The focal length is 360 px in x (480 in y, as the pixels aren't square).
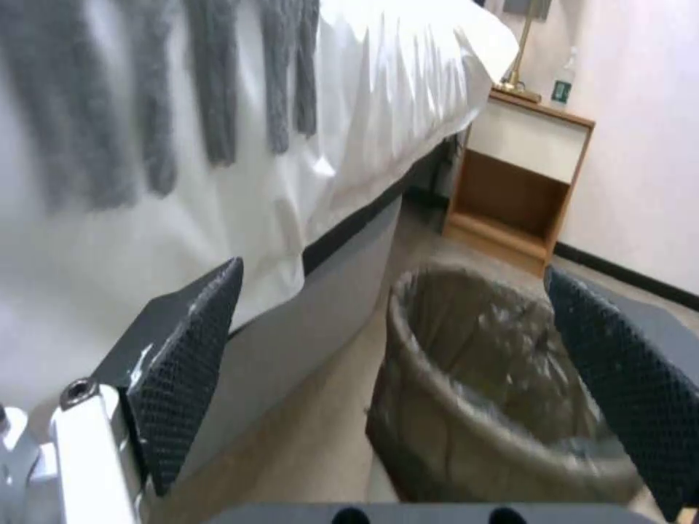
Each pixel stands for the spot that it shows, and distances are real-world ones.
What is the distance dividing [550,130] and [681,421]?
1.261m

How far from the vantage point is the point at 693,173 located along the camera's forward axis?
126.2cm

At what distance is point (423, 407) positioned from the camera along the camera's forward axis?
0.961ft

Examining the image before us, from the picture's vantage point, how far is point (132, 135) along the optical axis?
160 millimetres

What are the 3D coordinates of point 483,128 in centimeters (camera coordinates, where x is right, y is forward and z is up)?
(46.3, 120.9, 34.9)

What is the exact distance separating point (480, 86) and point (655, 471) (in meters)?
1.073

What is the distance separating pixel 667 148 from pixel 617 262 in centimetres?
35.3

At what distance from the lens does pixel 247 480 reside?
0.472m

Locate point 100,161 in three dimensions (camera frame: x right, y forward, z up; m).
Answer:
(-0.106, 0.150, 0.033)

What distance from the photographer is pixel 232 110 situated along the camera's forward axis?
21.9 centimetres

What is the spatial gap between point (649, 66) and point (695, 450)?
162.6 centimetres

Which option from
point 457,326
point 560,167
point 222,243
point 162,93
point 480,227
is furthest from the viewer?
point 480,227

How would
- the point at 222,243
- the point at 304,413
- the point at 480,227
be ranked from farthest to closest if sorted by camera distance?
the point at 480,227, the point at 304,413, the point at 222,243

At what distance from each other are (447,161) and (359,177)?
3.724 feet

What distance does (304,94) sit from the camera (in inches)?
11.12

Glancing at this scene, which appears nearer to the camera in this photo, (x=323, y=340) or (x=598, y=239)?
(x=323, y=340)

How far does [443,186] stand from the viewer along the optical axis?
5.011 feet

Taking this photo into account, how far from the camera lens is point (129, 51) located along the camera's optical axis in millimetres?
154

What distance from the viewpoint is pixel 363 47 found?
368 mm

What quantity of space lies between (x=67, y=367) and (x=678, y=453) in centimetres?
22.1

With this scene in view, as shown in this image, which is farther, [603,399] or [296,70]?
[296,70]

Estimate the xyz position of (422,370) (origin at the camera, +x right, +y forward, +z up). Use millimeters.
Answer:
(61, 290, -65)

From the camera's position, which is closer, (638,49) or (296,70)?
(296,70)
